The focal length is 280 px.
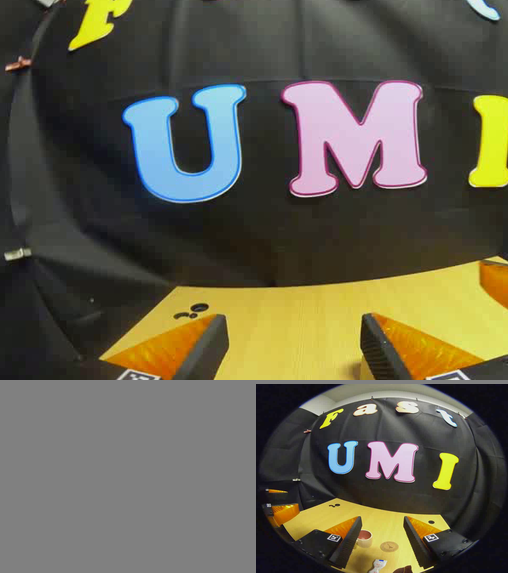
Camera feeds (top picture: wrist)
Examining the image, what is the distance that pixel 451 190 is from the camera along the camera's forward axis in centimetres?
59.6

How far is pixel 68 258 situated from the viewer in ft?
2.167

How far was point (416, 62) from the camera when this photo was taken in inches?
21.83

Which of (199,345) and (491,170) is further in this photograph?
(491,170)

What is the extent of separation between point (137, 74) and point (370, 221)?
0.774 metres

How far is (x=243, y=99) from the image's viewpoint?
2.082ft

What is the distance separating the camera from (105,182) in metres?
0.700

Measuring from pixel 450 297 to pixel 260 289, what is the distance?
513 millimetres

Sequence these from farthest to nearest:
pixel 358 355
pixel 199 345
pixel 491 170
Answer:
pixel 491 170
pixel 358 355
pixel 199 345

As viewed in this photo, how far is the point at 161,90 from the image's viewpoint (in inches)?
25.24

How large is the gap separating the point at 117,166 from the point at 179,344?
0.690 m

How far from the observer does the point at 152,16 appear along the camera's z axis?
0.605 m

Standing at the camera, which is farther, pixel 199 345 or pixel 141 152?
pixel 141 152

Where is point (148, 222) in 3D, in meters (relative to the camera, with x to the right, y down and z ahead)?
(-0.296, 0.098, 0.713)

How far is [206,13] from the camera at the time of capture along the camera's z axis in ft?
1.955

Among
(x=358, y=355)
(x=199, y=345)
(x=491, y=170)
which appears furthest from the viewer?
(x=491, y=170)

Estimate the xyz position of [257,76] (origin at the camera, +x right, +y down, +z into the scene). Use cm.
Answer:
(0.0, -31.4, 61.7)

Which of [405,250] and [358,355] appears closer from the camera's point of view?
[358,355]

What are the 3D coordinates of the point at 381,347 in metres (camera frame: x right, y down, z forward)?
(0.054, 0.082, 0.094)

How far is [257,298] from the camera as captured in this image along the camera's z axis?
672 millimetres

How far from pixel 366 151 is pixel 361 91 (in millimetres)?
174

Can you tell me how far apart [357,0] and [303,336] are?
0.962 m

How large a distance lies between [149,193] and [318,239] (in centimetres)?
46.9
